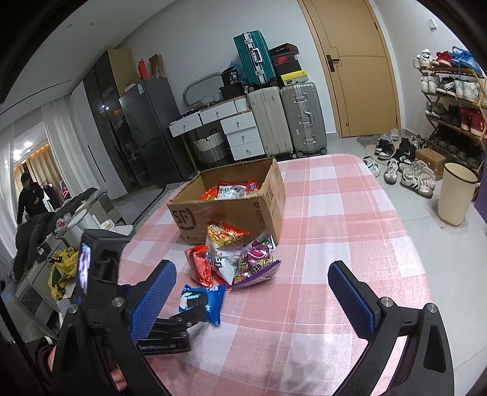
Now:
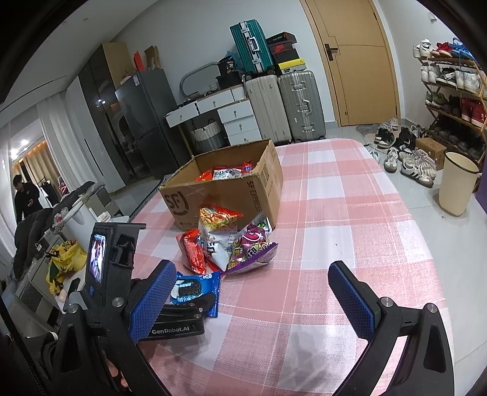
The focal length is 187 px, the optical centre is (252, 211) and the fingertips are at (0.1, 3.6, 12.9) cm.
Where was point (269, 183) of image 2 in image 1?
[273, 202]
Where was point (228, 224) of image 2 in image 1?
[234, 242]
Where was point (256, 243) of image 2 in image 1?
[260, 260]
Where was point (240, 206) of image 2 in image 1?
[245, 224]
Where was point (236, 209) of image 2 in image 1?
[242, 227]
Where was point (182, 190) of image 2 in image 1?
[190, 207]
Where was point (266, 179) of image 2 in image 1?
[270, 198]
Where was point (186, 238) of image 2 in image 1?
[195, 253]
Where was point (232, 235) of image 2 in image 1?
[238, 251]
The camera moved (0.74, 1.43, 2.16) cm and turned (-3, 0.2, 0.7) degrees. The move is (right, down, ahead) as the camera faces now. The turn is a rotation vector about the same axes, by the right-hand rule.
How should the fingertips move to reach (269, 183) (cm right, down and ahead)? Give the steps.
Match in image 1: (273, 202)
Lens distortion: small
Without the rotation = (273, 202) rotated by (3, -0.2, -0.7) degrees = (272, 192)
Shift in y = 192 - 183 = 9 px, too small to triangulate
Estimated depth ≈ 32.6 cm
Right of the camera = (x - centre x) × depth / focal length = (269 - 252) × 32.6 / 187 = 3.0 cm
Down from the camera = (y - centre y) × depth / focal length = (183 - 211) × 32.6 / 187 = -4.9 cm
From the fingertips = (right, down, depth) - fingertips = (3.0, -4.9, 32.6) - (0.1, 3.6, 12.9) = (2.9, -8.5, 19.7) cm
Between the fingers? no
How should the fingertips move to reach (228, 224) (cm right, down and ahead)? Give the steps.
Match in image 1: (234, 242)
Lens distortion: small
Without the rotation = (234, 242) rotated by (3, -0.2, -0.7) degrees = (234, 232)
Shift in y = 232 - 224 = 8 px, too small to triangulate
Estimated depth ≈ 29.0 cm
Right of the camera ≈ -3.8 cm
Down from the camera ≈ 2.2 cm
From the fingertips = (right, down, depth) - fingertips = (-3.8, 2.2, 29.0) - (0.1, 3.6, 12.9) = (-3.9, -1.4, 16.1) cm
Between the fingers? no
